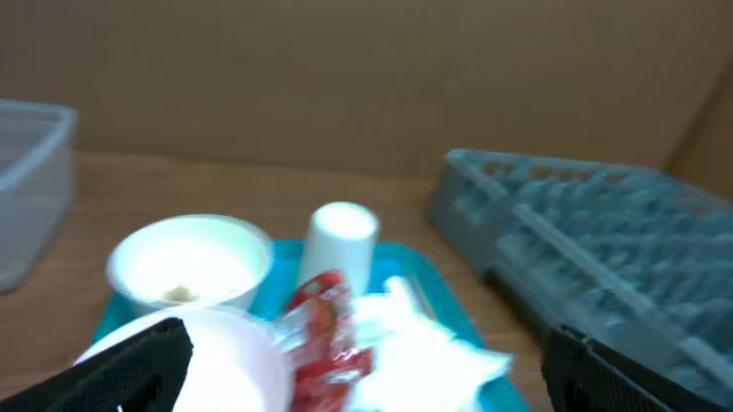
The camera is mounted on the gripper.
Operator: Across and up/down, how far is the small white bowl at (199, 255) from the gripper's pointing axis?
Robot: Left by 15.3 cm, then down by 11.7 cm.
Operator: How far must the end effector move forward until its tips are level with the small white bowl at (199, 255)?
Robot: 21.3 cm.
